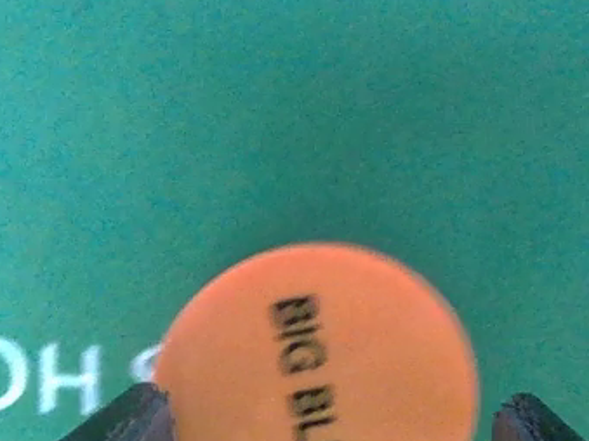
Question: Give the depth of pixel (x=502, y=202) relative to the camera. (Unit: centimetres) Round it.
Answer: approximately 10 centimetres

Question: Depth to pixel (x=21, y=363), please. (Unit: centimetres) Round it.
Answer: approximately 10 centimetres

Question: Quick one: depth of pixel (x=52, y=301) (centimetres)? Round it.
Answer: approximately 10 centimetres

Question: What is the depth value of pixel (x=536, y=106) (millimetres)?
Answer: approximately 99 millimetres

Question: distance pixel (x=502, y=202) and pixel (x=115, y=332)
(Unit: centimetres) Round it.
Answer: approximately 6 centimetres

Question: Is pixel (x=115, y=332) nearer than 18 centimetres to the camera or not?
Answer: yes

